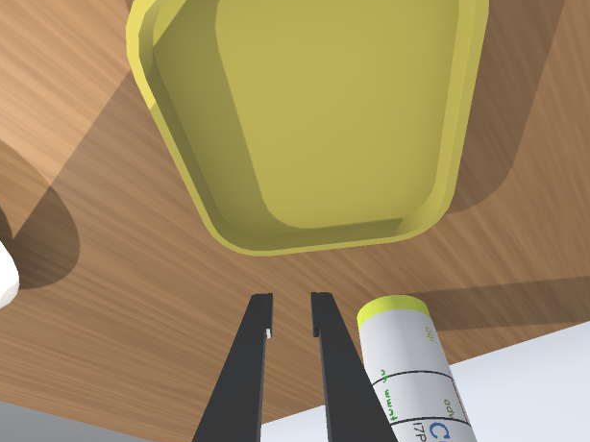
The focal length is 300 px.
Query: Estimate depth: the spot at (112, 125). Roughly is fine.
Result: ~18 cm
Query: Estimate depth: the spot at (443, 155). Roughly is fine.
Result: ~17 cm
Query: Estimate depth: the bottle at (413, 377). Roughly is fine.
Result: ~21 cm
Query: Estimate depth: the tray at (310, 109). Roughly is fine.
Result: ~16 cm
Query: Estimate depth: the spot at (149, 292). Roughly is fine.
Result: ~27 cm
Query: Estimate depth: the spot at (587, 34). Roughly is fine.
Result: ~14 cm
